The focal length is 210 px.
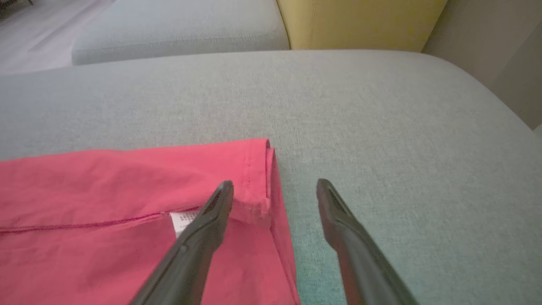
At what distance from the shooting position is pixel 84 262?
14.1cm

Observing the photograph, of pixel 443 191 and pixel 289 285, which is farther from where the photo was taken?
pixel 443 191

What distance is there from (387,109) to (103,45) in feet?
2.06

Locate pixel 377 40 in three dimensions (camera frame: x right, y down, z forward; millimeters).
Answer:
(235, -286, 452)

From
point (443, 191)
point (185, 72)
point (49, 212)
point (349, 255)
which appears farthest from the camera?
point (185, 72)

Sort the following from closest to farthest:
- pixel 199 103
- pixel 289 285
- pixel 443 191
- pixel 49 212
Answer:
pixel 289 285, pixel 49 212, pixel 443 191, pixel 199 103

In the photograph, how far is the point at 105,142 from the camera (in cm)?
21.5

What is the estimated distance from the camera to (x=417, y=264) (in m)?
0.15

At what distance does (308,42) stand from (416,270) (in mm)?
491

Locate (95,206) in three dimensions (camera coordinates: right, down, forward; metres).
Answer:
(-0.140, 0.029, 0.162)

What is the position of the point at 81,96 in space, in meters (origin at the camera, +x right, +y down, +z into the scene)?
(-0.255, -0.097, 0.269)

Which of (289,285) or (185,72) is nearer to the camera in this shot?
(289,285)

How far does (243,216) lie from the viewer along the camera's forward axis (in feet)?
0.45

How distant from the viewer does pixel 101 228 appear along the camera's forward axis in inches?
6.08

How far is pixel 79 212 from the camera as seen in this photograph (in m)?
0.16

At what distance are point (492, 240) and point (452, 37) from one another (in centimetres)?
46.5

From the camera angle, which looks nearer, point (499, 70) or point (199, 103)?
point (199, 103)

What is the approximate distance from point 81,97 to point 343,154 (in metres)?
0.34

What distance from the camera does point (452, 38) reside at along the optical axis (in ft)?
1.37

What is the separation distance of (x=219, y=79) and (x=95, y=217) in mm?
216

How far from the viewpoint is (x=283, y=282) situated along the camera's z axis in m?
0.14

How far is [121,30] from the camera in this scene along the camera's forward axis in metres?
0.49

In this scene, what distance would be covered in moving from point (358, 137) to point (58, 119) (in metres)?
0.35
